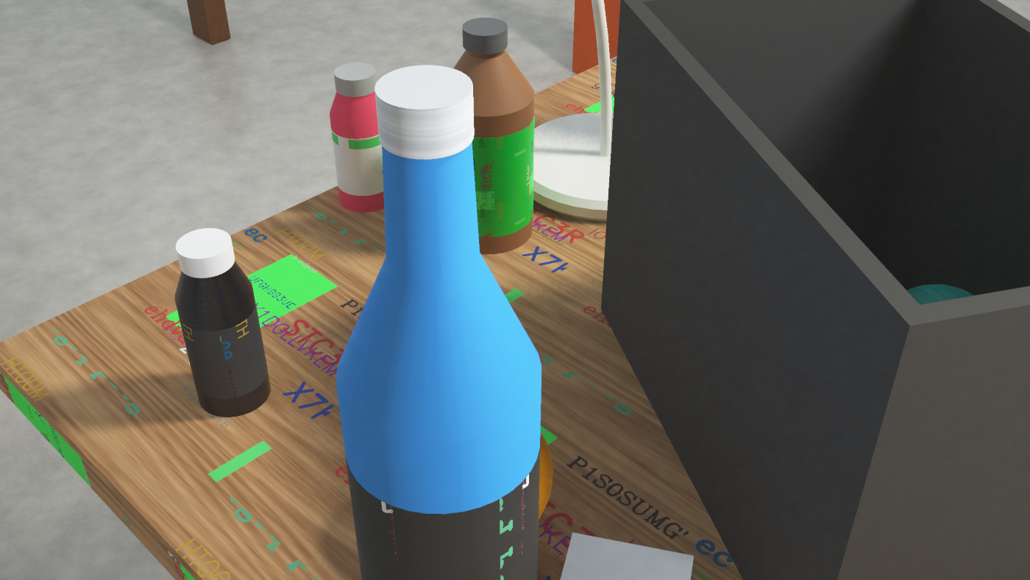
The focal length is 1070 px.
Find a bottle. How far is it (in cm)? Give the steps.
Pixel: (499, 137)
Opposite edges: (484, 17), (517, 247)
Apparent size = sqrt((517 - 484)^2 + (247 - 17)^2) = 232 px
Physical size ≈ 16.6 cm
Depth = focal length * physical size / apparent size = 1070 * 16.6 / 232 = 76.6 cm
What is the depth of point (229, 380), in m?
0.63
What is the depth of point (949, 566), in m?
0.46
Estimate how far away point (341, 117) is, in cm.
78.1
